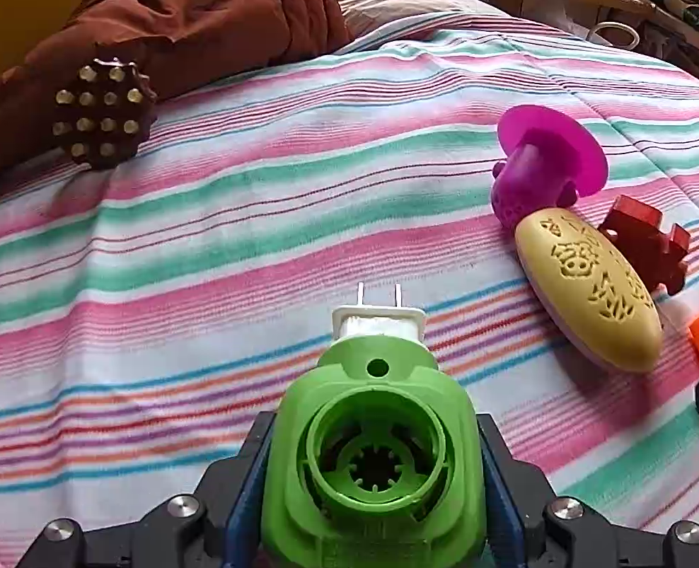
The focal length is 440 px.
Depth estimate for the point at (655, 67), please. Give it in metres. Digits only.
0.371
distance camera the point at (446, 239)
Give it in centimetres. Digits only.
17.7
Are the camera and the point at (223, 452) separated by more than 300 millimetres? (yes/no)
no
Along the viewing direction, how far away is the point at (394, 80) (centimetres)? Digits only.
27.5
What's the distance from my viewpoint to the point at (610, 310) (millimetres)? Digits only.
122
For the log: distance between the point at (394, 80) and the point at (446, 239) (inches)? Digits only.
6.2
